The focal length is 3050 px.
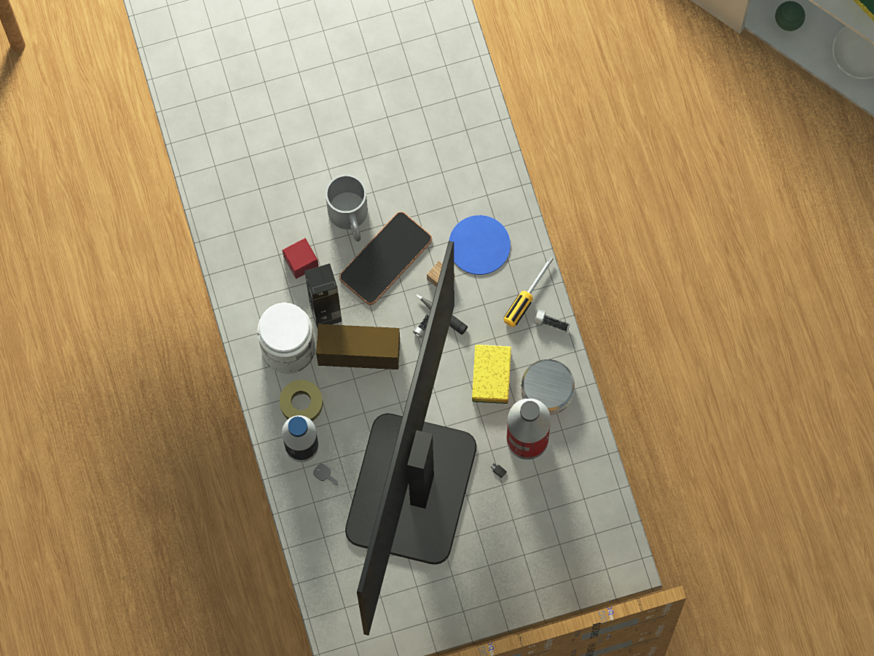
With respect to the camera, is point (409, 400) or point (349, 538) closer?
point (409, 400)

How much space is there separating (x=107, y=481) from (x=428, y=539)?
3.128 ft

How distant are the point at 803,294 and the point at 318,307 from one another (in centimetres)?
120.7

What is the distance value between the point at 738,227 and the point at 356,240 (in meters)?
1.04

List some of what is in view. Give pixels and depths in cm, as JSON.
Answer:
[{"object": "jar", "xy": [286, 338], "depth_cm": 475.6}, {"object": "mug", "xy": [347, 203], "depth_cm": 494.6}]

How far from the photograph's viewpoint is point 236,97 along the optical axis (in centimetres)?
500.3

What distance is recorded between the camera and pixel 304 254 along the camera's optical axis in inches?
192.23

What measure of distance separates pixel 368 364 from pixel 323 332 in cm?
9.5

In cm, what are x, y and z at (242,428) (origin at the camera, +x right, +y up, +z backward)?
(-35.6, -18.4, -556.1)

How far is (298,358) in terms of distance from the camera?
479.5 centimetres

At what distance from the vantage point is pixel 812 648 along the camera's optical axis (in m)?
5.44

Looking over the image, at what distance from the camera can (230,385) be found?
5584 millimetres

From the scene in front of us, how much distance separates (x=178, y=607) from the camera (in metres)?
5.47

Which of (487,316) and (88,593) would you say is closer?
(487,316)

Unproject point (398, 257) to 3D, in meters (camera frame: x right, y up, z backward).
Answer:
(-0.063, 0.113, -4.916)

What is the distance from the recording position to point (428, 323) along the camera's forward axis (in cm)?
439.9

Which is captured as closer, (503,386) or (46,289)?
(503,386)

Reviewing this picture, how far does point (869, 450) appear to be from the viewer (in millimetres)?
5542
